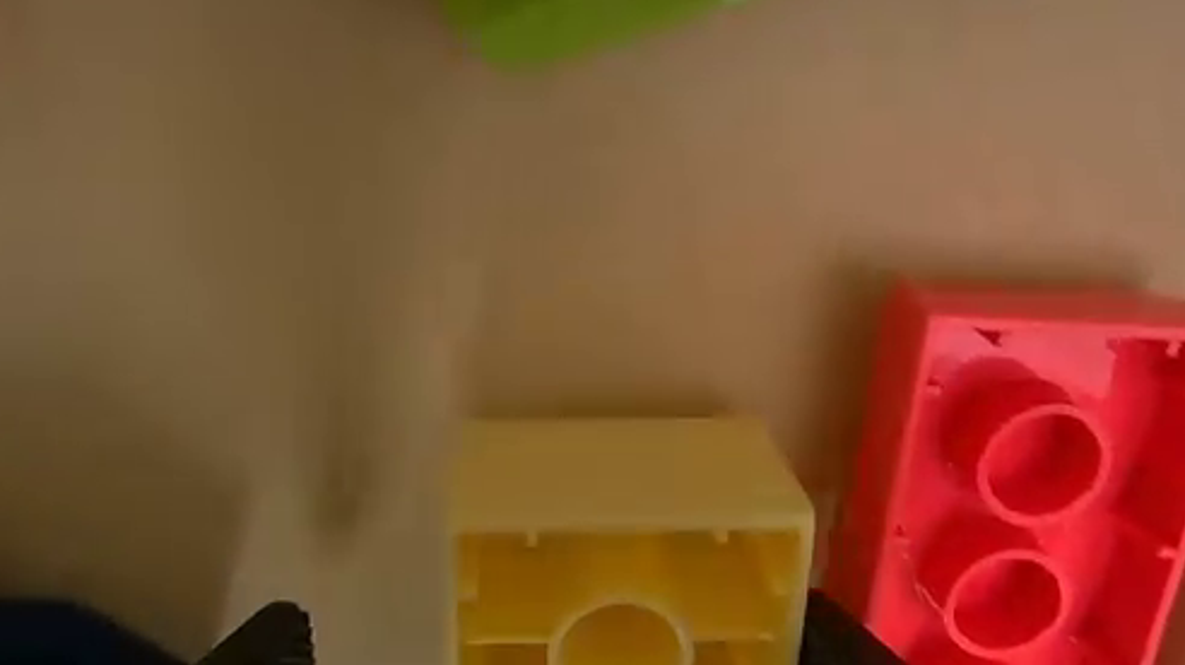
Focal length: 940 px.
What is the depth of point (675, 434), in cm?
9.8
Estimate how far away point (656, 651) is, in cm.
8.6
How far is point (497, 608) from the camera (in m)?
0.08
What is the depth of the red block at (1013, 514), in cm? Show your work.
Real span ≈ 3.4 cm
Edge pixels: (861, 465), (1184, 570)
Span in the image = √((1184 − 861)² + (570 − 465)²) = 340 px
Depth = focal length × real span / span in the image = 940 × 3.4 / 340 = 9.4 cm
